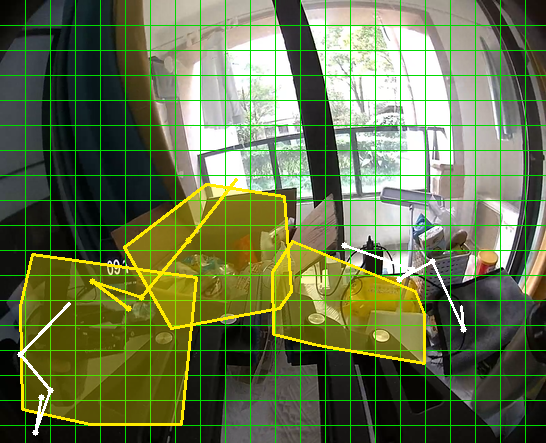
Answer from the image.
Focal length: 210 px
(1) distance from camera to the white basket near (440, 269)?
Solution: The camera is 10.0 inches from the white basket near (440, 269).
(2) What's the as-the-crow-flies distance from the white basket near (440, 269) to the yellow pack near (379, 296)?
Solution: Just about 4.7 inches.
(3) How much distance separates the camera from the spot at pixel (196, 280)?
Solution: Roughly 15.4 inches from the viewpoint.
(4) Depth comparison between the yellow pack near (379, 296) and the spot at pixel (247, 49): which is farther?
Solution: That's the spot at pixel (247, 49).
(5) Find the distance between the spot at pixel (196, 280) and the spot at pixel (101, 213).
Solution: About 18.9 inches.
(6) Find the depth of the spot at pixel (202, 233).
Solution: Somewhere near 21.3 inches.
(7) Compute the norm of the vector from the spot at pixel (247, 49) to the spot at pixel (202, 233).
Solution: 72.3 inches or so.
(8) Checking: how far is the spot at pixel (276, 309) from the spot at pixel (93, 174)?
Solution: The distance is about 26.8 inches.
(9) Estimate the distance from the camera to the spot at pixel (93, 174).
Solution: Depth: 18.3 inches.
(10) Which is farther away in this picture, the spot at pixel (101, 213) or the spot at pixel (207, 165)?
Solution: the spot at pixel (207, 165)
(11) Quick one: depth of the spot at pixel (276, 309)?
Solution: Its depth is about 4.9 inches.
